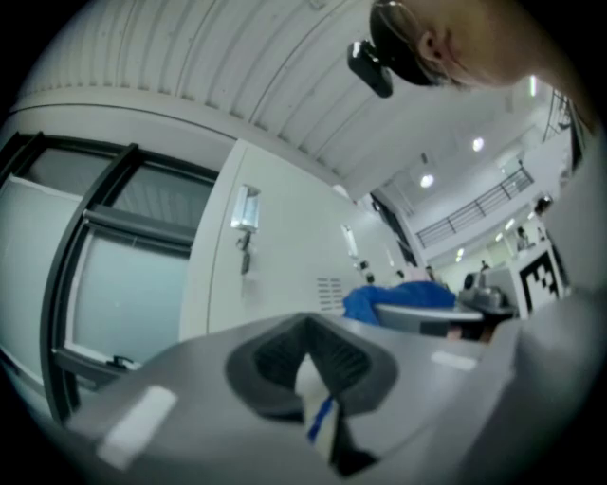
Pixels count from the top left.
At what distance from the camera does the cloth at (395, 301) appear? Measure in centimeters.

Around 12.5 cm

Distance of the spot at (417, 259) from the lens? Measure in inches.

Around 199.3 in

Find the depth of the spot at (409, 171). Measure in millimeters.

Around 3989 mm

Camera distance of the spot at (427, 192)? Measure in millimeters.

Around 4767 mm

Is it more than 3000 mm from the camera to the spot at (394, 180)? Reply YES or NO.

YES

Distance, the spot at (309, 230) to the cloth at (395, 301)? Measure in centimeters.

Around 22.4 cm

